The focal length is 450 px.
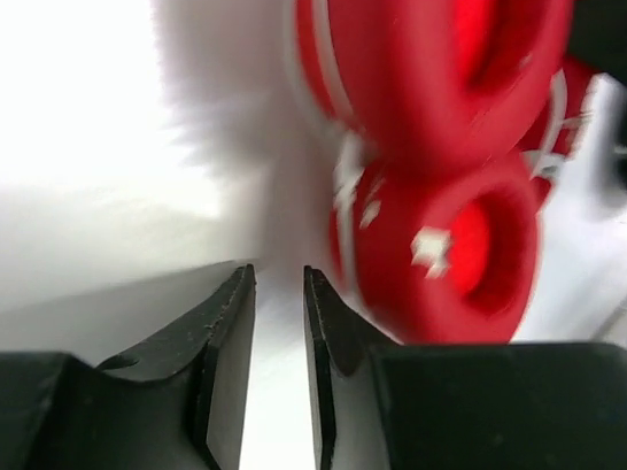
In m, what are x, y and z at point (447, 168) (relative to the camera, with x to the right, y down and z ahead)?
(0.034, -0.017, 0.116)

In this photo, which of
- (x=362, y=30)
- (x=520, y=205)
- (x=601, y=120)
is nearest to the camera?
(x=362, y=30)

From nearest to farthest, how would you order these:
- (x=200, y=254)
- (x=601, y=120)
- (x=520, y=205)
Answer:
(x=200, y=254), (x=520, y=205), (x=601, y=120)

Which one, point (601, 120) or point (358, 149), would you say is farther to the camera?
point (601, 120)

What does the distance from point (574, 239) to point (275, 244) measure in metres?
0.283

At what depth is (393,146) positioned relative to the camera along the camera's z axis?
0.110 metres

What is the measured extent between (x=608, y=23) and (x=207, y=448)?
23.3cm

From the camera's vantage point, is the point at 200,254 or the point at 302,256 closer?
the point at 200,254

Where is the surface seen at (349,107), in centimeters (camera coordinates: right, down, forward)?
(0.9, -3.1, 10.9)

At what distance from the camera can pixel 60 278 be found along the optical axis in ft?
0.374

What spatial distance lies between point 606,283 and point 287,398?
0.377 meters

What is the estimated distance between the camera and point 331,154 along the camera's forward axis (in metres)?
0.163

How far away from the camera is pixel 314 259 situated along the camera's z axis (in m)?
0.172

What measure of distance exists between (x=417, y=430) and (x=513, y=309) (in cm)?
15.2

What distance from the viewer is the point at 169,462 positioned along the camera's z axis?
0.213 ft

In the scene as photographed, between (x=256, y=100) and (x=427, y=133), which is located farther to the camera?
(x=256, y=100)

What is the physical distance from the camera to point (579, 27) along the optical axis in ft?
0.683

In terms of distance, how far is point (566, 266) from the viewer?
13.73 inches

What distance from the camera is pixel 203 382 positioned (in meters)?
0.083

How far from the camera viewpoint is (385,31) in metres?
0.091

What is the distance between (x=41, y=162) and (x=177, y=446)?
0.247 feet

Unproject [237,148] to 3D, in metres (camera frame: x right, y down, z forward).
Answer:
(-0.023, -0.026, 0.137)

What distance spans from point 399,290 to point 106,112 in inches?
3.62
